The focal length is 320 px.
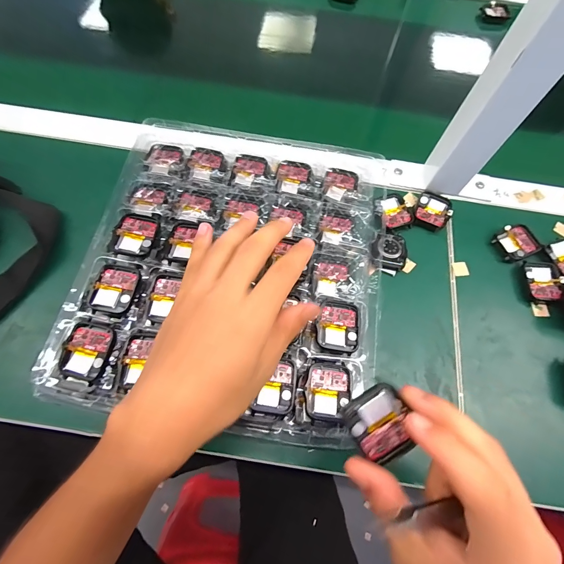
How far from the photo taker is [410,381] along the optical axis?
290mm

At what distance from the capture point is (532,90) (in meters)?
0.253

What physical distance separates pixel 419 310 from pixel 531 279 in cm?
12.5

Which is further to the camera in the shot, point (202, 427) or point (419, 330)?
point (419, 330)

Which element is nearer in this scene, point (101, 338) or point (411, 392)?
point (411, 392)

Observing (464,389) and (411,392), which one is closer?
(411,392)

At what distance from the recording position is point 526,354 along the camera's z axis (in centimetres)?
31.1

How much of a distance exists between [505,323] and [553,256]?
0.322ft

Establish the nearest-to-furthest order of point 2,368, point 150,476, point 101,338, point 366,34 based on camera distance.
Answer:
point 150,476
point 101,338
point 2,368
point 366,34

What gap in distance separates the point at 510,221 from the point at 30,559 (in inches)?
20.71

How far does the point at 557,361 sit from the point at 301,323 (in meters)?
0.275

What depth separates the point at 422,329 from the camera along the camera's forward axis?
1.013 feet

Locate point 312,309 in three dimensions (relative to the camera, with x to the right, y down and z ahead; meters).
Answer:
(0.022, 0.020, 0.223)

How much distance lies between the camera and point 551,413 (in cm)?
29.0

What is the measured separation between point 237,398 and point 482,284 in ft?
0.927

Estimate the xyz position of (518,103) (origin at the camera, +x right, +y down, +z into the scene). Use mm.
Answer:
(197, -149, 263)

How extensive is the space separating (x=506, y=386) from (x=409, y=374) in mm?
93

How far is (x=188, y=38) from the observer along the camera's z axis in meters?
1.015

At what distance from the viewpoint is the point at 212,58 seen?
108.9 centimetres

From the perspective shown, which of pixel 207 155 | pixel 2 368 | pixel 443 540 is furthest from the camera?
pixel 207 155

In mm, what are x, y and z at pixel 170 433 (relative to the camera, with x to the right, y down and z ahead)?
(-65, 88, 185)

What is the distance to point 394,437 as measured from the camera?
184 millimetres

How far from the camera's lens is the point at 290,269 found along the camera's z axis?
0.217 m
